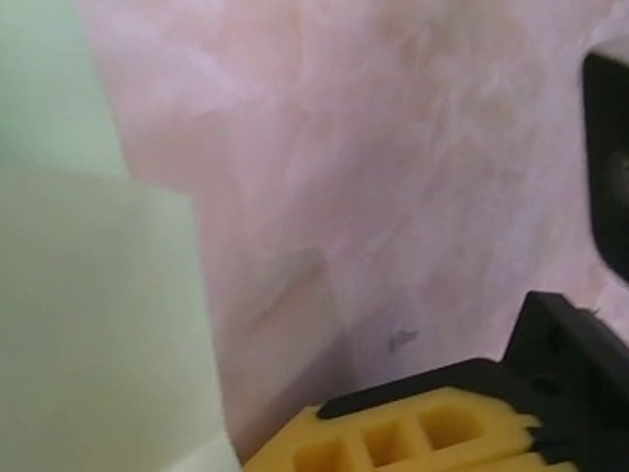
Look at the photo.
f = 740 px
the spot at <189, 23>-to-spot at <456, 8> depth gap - 6.9 cm
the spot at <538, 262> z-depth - 26.1 cm
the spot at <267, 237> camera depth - 13.5 cm
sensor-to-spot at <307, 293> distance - 14.8 cm
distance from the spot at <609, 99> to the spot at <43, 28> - 8.1 cm
